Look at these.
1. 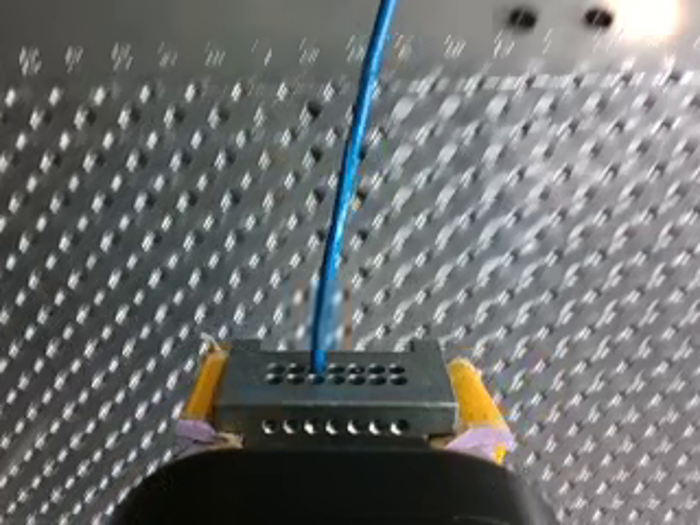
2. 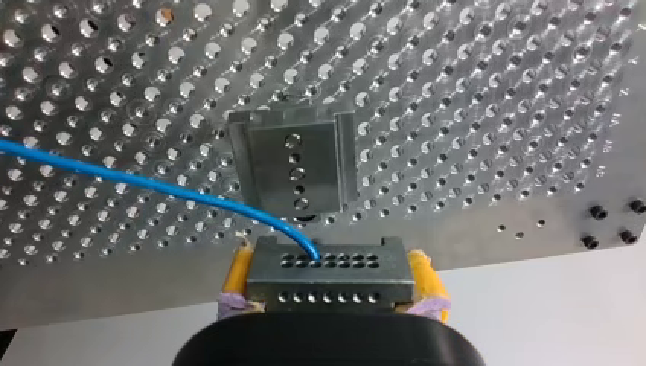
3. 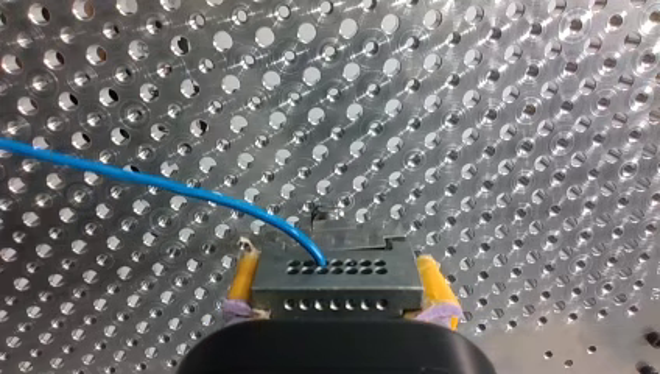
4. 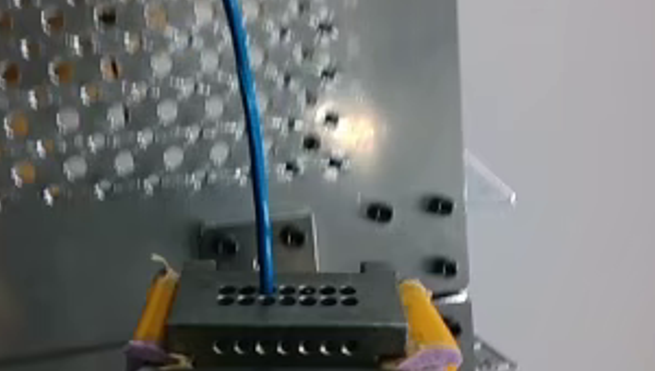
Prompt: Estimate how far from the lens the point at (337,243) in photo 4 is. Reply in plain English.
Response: Its depth is about 0.297m.

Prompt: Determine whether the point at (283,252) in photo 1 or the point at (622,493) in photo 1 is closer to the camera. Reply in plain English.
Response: The point at (283,252) in photo 1.

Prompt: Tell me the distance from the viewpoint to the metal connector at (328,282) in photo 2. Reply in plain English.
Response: Close to 0.119m.

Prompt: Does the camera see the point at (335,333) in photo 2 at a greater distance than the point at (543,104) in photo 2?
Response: no

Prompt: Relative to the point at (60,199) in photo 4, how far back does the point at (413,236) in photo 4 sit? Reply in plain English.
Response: Something like 0.044m.

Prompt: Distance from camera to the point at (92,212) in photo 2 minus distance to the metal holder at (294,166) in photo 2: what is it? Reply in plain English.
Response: 0.143m, approximately.

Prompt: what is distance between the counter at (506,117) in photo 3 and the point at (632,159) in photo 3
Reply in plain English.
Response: Straight line: 0.079m.

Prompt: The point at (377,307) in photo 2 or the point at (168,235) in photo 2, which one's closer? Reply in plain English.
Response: That would be the point at (377,307) in photo 2.

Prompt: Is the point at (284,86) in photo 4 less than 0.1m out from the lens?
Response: no

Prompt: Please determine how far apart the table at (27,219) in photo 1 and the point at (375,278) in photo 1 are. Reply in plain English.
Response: About 0.168m, straight-line.

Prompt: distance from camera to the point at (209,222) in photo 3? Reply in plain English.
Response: Its depth is about 0.262m.

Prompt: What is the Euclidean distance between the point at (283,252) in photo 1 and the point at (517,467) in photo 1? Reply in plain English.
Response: About 0.177m apart.

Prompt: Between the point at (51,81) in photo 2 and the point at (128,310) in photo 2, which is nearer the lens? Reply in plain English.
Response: The point at (51,81) in photo 2 is in front.

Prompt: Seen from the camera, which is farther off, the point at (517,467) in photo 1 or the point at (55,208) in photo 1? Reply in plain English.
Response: I'd go with the point at (517,467) in photo 1.

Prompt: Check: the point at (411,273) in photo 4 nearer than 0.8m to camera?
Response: yes

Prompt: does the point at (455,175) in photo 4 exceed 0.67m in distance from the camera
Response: no

